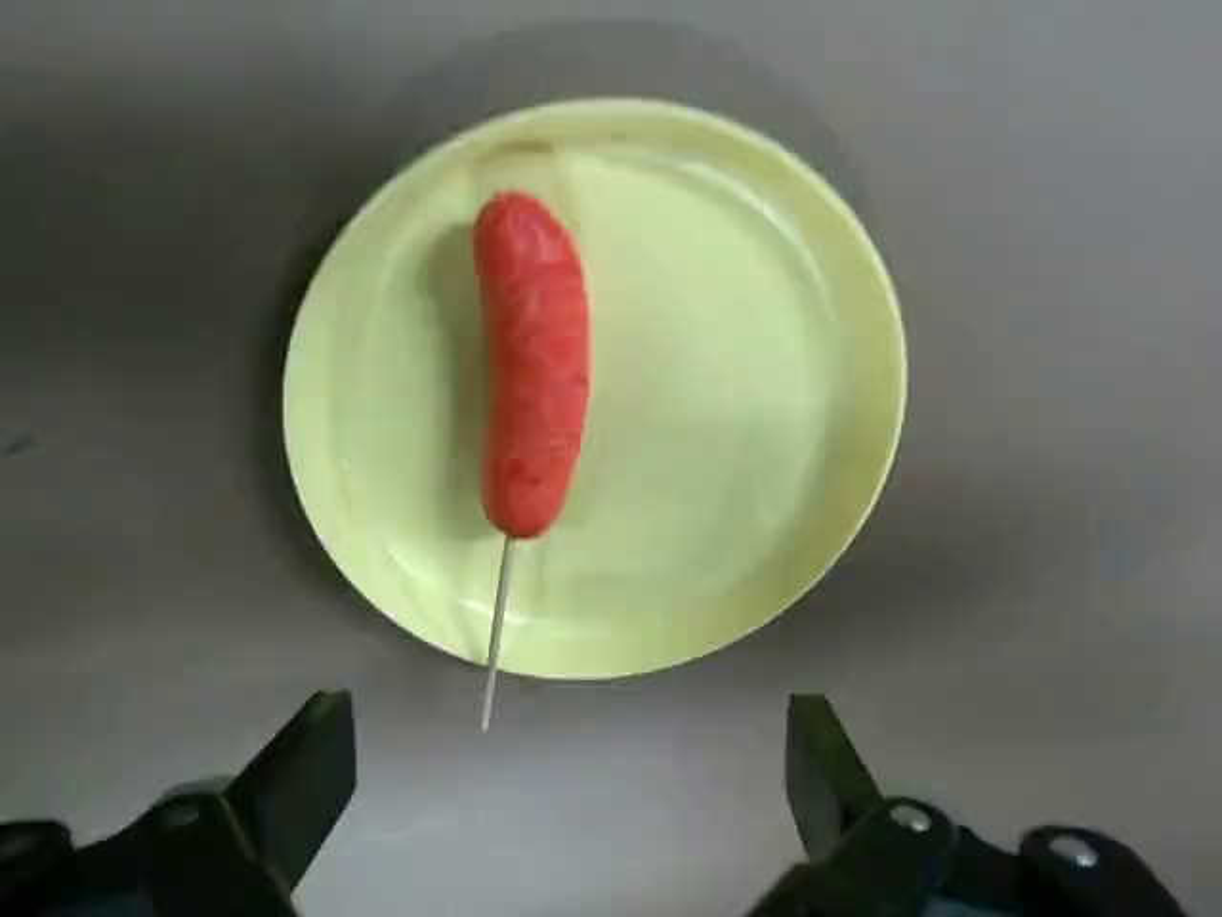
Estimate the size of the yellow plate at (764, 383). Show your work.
Real size ≈ 17.9 cm
Opposite edges: (319, 537), (869, 241)
Size in pixels = √((869 - 319)² + (537 - 241)²) = 625 px
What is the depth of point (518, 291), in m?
0.185
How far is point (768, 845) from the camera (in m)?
0.348
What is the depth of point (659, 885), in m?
0.350
